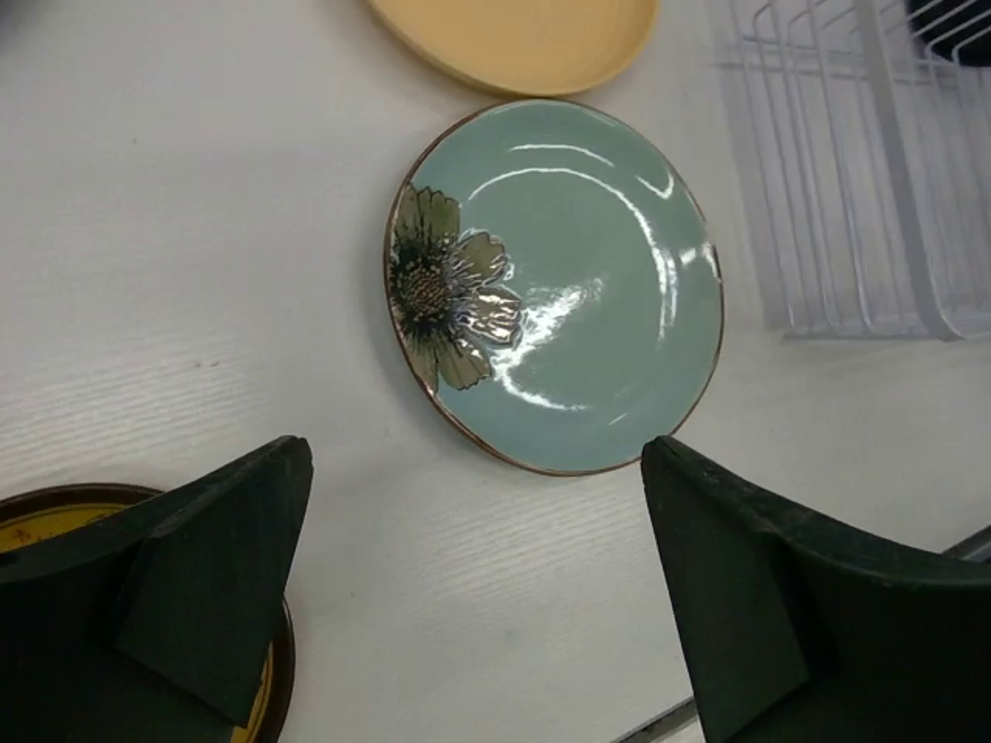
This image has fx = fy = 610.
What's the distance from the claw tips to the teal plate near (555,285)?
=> Distance is 7.8 inches.
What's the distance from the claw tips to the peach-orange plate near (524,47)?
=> Distance is 11.0 inches.
